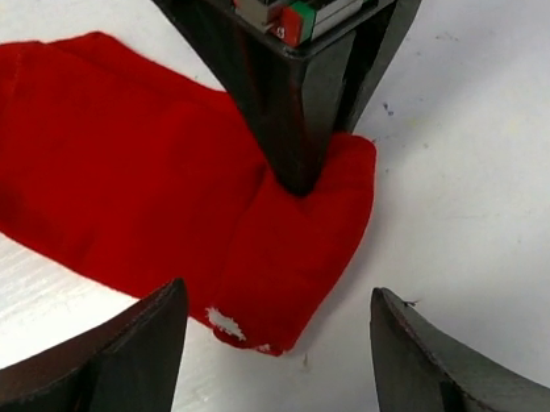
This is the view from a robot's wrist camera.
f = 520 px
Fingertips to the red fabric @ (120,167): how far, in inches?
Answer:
3.8
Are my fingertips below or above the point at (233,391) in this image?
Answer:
above
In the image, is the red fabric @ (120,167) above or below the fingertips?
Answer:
above
